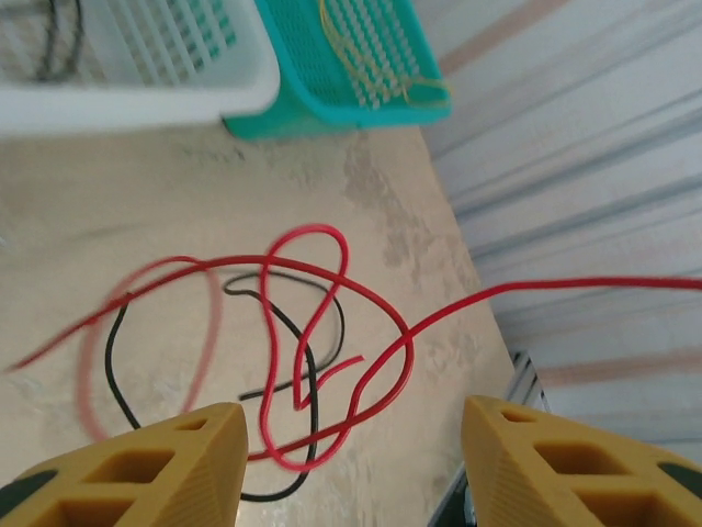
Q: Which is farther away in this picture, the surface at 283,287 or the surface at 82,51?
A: the surface at 283,287
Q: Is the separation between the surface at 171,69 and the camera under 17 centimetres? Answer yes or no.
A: no
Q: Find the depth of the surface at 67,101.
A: ~15.8 centimetres
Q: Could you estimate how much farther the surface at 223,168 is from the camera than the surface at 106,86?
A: ~6.2 centimetres
